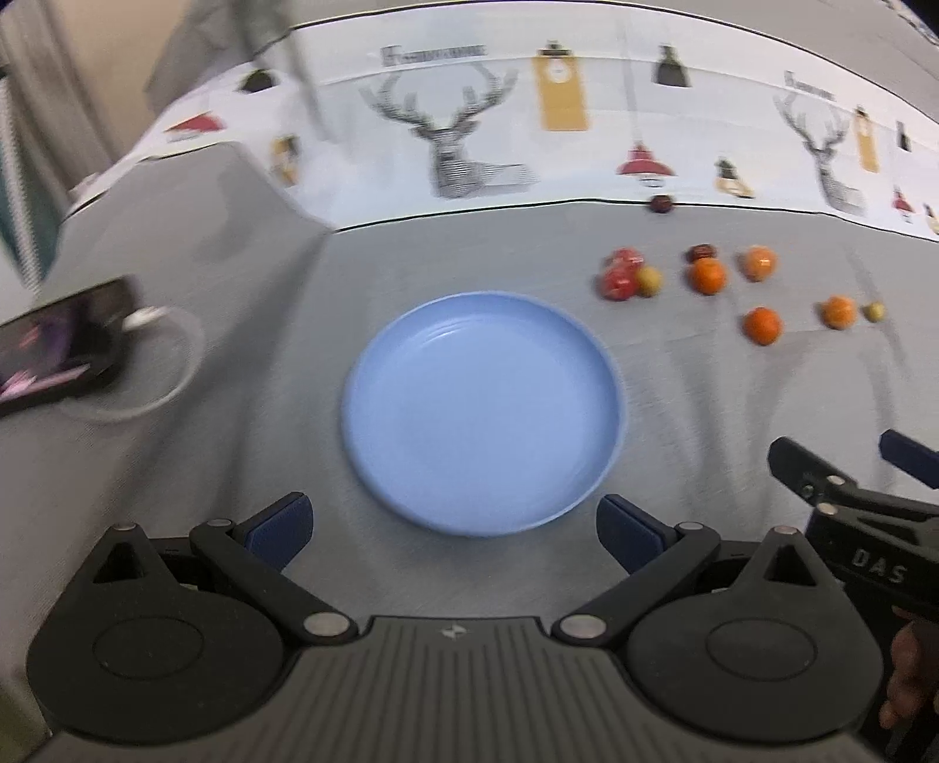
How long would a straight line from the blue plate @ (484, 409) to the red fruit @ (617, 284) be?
17.5 centimetres.
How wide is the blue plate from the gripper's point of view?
19.8 centimetres.
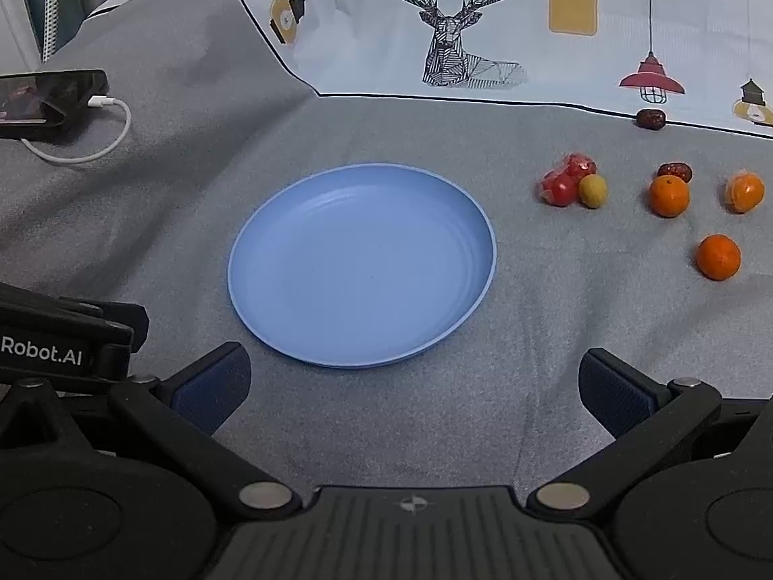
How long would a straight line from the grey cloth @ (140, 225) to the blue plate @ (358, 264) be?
18.2 centimetres.
